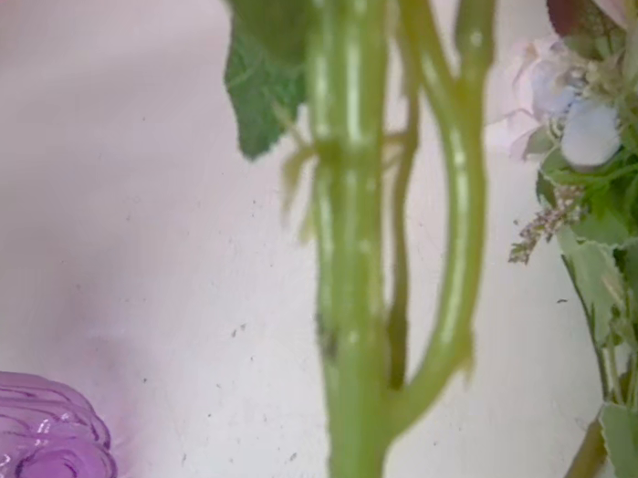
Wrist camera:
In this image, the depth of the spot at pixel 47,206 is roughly 40 cm.
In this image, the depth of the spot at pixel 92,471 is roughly 29 cm.
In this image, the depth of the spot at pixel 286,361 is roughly 26 cm.
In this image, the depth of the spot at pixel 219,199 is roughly 32 cm.
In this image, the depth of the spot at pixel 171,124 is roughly 37 cm.
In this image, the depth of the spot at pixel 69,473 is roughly 29 cm.
